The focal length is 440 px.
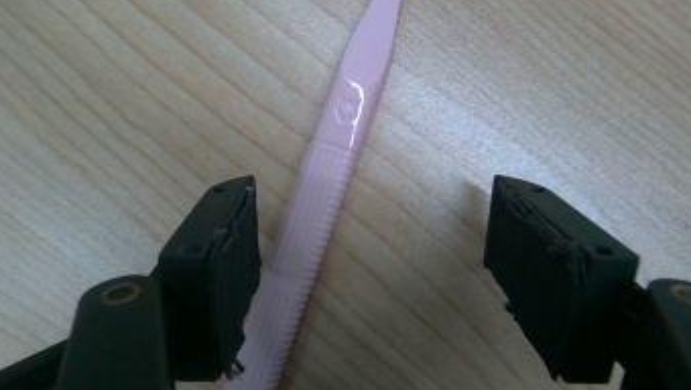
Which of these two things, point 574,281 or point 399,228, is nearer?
point 574,281

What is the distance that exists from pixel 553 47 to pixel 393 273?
7.2cm

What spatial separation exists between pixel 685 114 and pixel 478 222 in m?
0.059

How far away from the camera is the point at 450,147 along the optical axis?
0.116 meters

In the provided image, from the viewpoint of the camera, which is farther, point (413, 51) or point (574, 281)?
point (413, 51)

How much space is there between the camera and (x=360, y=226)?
11.7 centimetres

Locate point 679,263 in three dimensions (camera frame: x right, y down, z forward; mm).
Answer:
(84, 17, 113)

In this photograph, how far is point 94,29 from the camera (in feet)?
0.397

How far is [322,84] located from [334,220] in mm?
37

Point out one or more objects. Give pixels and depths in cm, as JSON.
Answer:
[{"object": "handle", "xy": [336, 161], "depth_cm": 11.7}]

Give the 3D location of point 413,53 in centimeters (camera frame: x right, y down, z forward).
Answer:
(1.8, -3.7, 11.6)

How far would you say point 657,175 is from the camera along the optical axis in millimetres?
113

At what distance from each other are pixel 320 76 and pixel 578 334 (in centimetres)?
8.4

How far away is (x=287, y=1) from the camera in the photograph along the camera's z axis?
11.8 centimetres

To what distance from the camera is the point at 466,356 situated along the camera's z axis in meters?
0.116

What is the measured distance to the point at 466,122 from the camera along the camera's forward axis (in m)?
0.116

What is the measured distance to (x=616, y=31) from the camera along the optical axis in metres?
0.114
